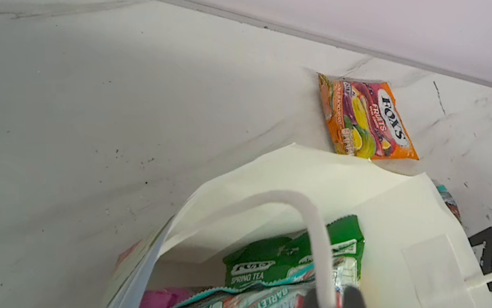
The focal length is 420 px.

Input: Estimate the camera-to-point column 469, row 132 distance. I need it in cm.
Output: 72.5
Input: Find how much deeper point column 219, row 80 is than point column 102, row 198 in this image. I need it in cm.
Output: 10.8
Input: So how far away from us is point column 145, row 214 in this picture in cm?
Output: 47.8
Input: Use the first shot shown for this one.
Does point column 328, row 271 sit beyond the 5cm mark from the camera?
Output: Yep.
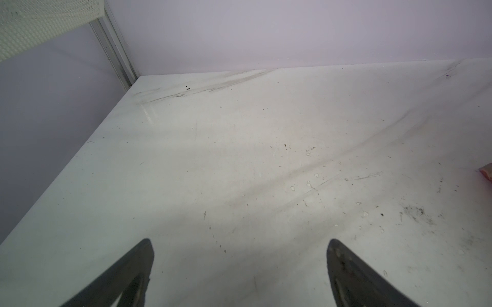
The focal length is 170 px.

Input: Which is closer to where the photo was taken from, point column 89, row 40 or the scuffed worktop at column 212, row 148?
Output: scuffed worktop at column 212, row 148
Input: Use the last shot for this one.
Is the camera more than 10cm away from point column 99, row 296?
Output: Nope.
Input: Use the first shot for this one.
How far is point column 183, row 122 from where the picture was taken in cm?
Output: 53.7
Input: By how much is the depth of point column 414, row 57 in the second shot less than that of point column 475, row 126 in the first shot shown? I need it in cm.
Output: 36.3
